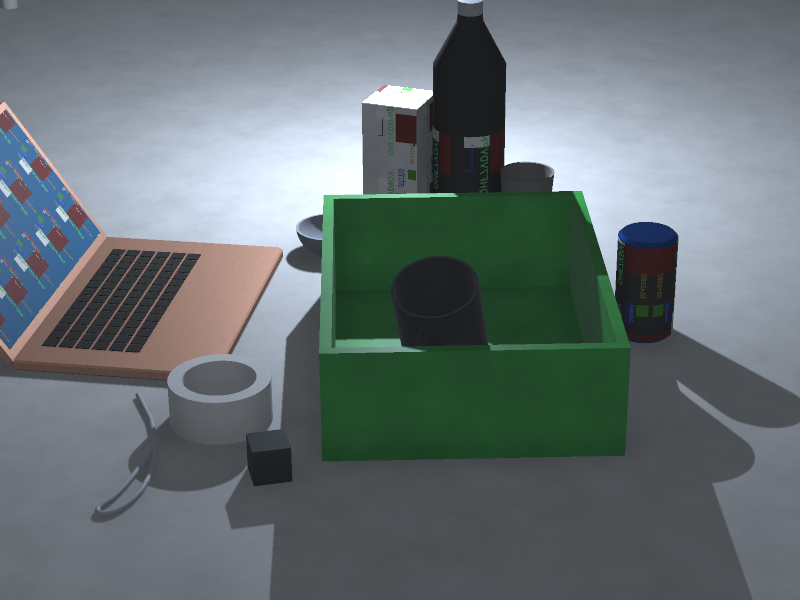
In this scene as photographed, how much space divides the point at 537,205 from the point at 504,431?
0.402 m

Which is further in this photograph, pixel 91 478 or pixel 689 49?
pixel 689 49

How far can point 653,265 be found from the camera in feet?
6.497

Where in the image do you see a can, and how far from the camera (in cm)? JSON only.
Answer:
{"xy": [646, 280], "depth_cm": 198.8}

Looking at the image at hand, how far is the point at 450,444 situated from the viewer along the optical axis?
179.4 cm

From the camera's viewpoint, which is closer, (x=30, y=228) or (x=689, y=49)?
(x=30, y=228)

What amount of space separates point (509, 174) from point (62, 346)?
587 millimetres

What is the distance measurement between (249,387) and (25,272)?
1.256 feet

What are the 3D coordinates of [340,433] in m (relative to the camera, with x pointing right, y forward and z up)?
(-0.058, 1.785, -0.131)

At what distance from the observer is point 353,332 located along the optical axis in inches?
80.63

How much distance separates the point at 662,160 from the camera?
2.529 meters

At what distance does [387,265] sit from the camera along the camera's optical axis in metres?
2.135

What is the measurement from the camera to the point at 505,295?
2.133 meters

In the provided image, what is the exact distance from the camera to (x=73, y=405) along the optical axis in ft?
6.251

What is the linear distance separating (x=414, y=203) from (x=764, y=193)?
1.853 ft

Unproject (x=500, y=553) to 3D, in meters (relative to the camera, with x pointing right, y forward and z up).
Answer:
(0.091, 1.650, -0.230)

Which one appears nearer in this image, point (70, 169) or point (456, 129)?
point (456, 129)

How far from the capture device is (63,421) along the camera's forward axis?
73.81 inches
